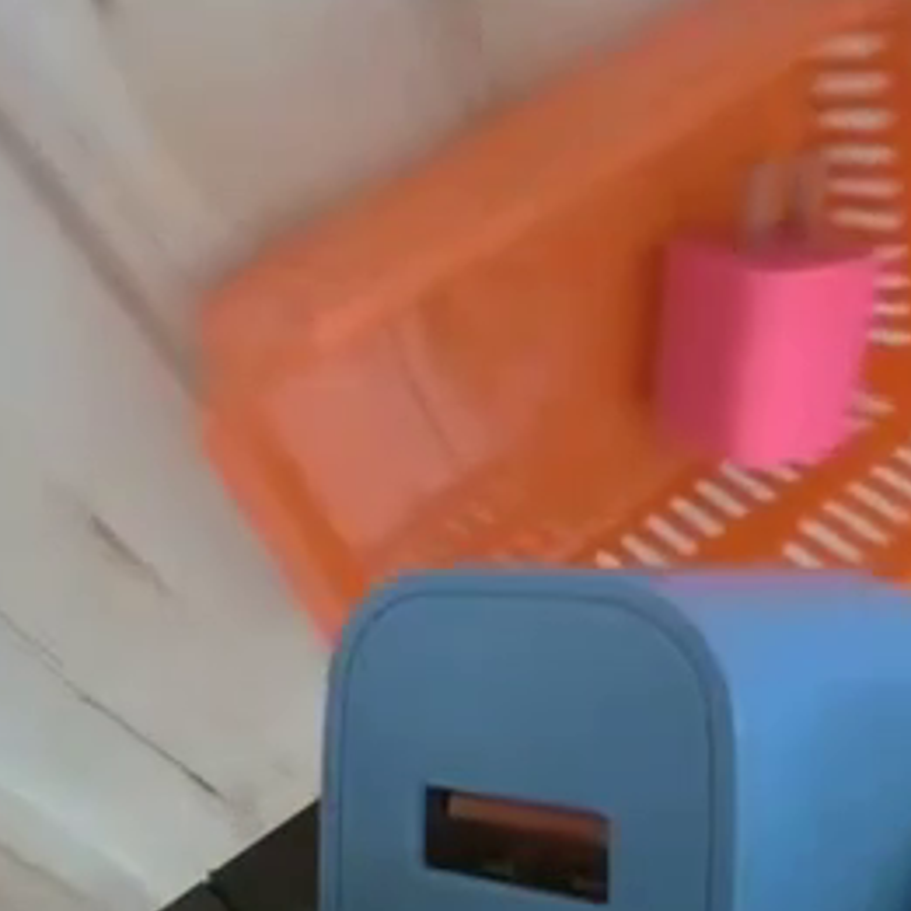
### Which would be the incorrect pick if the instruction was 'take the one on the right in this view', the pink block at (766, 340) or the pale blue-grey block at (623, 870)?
The pale blue-grey block

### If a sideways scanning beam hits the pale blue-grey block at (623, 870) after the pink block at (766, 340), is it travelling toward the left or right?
Left

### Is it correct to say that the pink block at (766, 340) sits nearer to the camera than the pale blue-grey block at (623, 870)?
No

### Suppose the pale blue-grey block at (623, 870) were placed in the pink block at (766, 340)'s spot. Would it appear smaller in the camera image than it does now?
Yes

